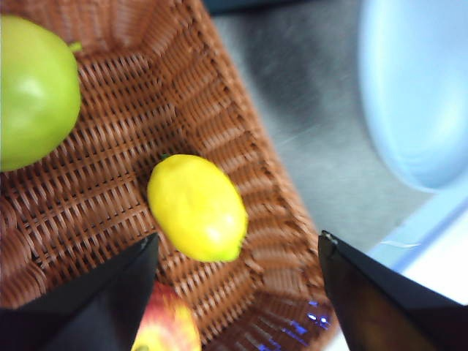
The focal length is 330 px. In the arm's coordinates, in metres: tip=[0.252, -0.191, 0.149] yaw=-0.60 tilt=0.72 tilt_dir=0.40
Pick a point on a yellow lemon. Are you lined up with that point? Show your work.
Yellow lemon: pixel (198, 207)
Where the gripper would land if it went straight down: (182, 246)
Gap right in the image ≈ 0.005 m
Gap up in the image ≈ 0.024 m
Image right, in the arm's axes = (cos(yaw), sin(yaw)) = (cos(-0.60), sin(-0.60)) = (0.825, -0.565)
Image up, in the arm's axes = (-sin(yaw), cos(yaw)) = (0.565, 0.825)
Move = gap right · image right + gap up · image up = 0.005 · (0.825, -0.565) + 0.024 · (0.565, 0.825) = (0.018, 0.017) m
Goal = tip + move = (0.252, -0.191) + (0.018, 0.017) = (0.270, -0.174) m
Distance to move = √(0.018² + 0.017²) = 0.025 m
Lined up (within 0.02 m)? 0.025 ≥ 0.02, so no
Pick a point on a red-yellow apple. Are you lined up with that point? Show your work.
Red-yellow apple: pixel (169, 322)
Where the gripper would land if it went straight down: (182, 246)
Gap right in the image ≈ -0.011 m
Gap up in the image ≈ -0.038 m
Image right, in the arm's axes = (cos(yaw), sin(yaw)) = (cos(-0.60), sin(-0.60)) = (0.825, -0.565)
Image up, in the arm's axes = (-sin(yaw), cos(yaw)) = (0.565, 0.825)
Move = gap right · image right + gap up · image up = -0.011 · (0.825, -0.565) + (-0.038) · (0.565, 0.825) = (-0.031, -0.025) m
Goal = tip + move = (0.252, -0.191) + (-0.031, -0.025) = (0.221, -0.216) m
Distance to move = √((-0.031)² + (-0.025)²) = 0.040 m
Lined up (within 0.02 m)? 0.040 ≥ 0.02, so no
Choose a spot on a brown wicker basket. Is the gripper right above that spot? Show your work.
Brown wicker basket: pixel (118, 110)
Where the gripper would land if it went straight down: (182, 246)
Gap right in the image ≈ -0.041 m
Gap up in the image ≈ 0.099 m
Image right, in the arm's axes = (cos(yaw), sin(yaw)) = (cos(-0.60), sin(-0.60)) = (0.825, -0.565)
Image up, in the arm's axes = (-sin(yaw), cos(yaw)) = (0.565, 0.825)
Move = gap right · image right + gap up · image up = -0.041 · (0.825, -0.565) + 0.099 · (0.565, 0.825) = (0.022, 0.105) m
Goal = tip + move = (0.252, -0.191) + (0.022, 0.105) = (0.274, -0.086) m
Distance to move = √(0.022² + 0.105²) = 0.107 m
Lined up (within 0.02 m)? 0.107 ≥ 0.02, so no
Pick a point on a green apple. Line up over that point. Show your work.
Green apple: pixel (33, 91)
Where the gripper would land if it went straight down: (182, 246)
Gap right in the image ≈ -0.085 m
Gap up in the image ≈ 0.075 m
Image right, in the arm's axes = (cos(yaw), sin(yaw)) = (cos(-0.60), sin(-0.60)) = (0.825, -0.565)
Image up, in the arm's axes = (-sin(yaw), cos(yaw)) = (0.565, 0.825)
Move = gap right · image right + gap up · image up = -0.085 · (0.825, -0.565) + 0.075 · (0.565, 0.825) = (-0.028, 0.110) m
Goal = tip + move = (0.252, -0.191) + (-0.028, 0.110) = (0.224, -0.081) m
Distance to move = √((-0.028)² + 0.110²) = 0.114 m
Lined up already (within 0.02 m)? 0.114 ≥ 0.02, so no
